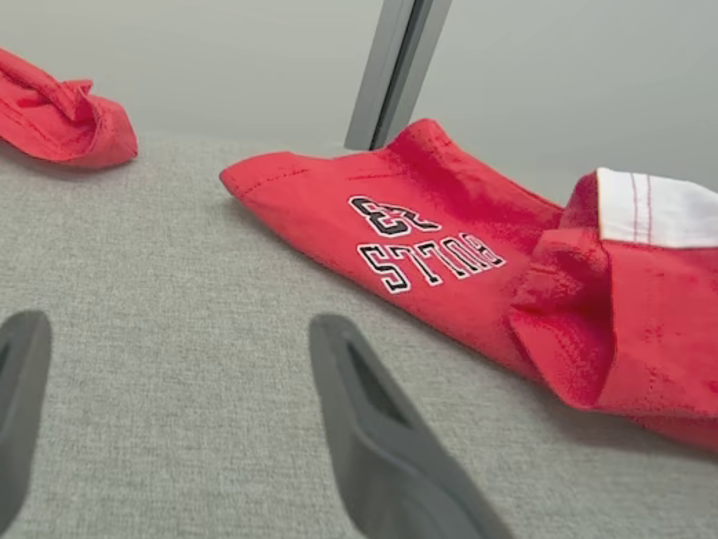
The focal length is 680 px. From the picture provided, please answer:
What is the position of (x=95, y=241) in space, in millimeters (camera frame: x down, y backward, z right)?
(-13, -280, -114)

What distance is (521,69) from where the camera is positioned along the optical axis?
0.752m

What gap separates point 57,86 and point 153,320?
0.658ft

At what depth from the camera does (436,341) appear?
27.7 centimetres

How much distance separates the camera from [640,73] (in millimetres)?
775

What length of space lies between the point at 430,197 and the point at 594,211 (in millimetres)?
75

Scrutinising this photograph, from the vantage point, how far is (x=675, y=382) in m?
0.242

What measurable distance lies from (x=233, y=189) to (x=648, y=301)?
170 mm

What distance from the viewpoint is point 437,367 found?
0.265 metres

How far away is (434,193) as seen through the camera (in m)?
0.335

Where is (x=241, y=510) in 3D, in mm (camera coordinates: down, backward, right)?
(70, -191, -33)

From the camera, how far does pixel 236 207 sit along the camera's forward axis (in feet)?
1.102

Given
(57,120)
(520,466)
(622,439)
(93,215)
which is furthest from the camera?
(57,120)

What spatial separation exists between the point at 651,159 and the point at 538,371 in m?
0.639

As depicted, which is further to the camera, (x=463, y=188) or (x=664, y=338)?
(x=463, y=188)

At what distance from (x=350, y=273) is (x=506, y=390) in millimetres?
76

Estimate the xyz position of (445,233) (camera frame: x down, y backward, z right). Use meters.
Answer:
(-0.015, -0.307, 0.036)

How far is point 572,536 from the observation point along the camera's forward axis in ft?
0.717

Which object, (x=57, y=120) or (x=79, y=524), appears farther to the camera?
(x=57, y=120)

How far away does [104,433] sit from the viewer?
0.650 ft

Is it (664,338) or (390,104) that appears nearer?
(664,338)

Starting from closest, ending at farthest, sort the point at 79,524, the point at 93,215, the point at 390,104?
the point at 79,524 → the point at 93,215 → the point at 390,104

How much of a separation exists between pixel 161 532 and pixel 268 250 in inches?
6.01
